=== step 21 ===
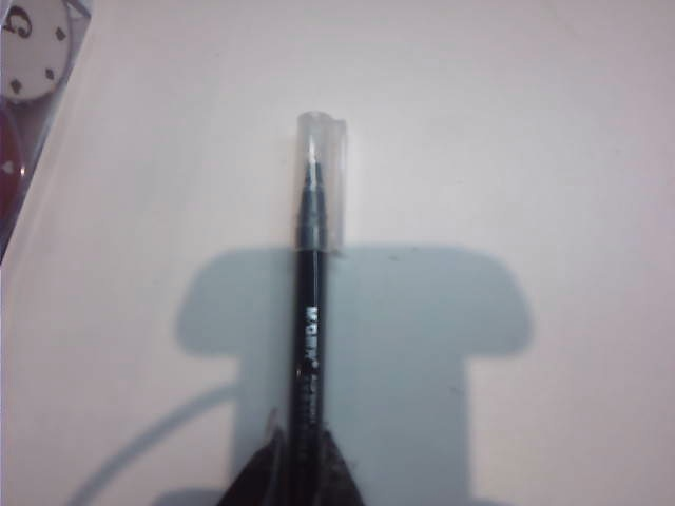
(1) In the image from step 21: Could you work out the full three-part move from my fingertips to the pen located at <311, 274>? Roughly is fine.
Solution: 1 mm right / 17 mm up / 33 mm forward
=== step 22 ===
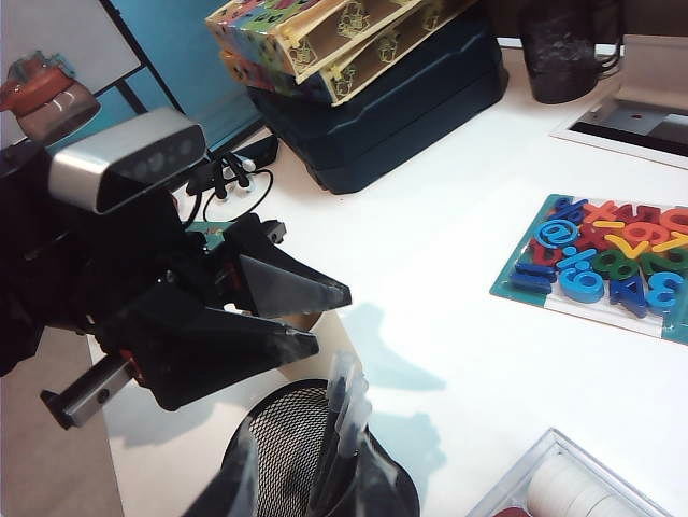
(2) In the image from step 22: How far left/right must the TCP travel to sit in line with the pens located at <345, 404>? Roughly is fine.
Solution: 4 mm right
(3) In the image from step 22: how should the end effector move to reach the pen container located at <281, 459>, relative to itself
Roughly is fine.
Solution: 37 mm left / 189 mm down / 134 mm forward
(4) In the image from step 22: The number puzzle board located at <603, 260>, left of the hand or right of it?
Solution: Right
